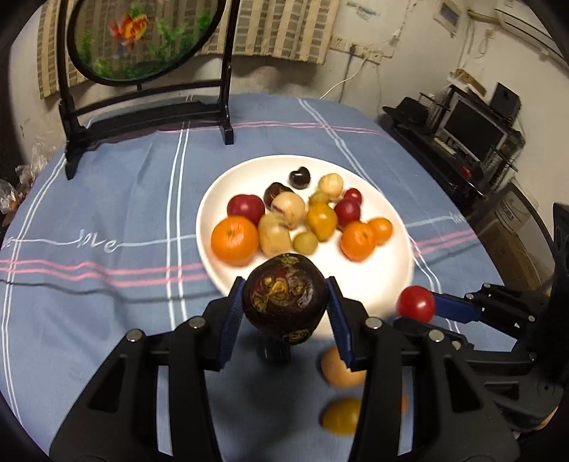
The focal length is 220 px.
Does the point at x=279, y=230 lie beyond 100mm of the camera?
yep
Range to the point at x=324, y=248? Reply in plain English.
Its depth is about 257mm.
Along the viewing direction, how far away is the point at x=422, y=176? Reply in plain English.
About 423mm from the camera.
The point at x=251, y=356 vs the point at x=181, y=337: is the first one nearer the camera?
nope
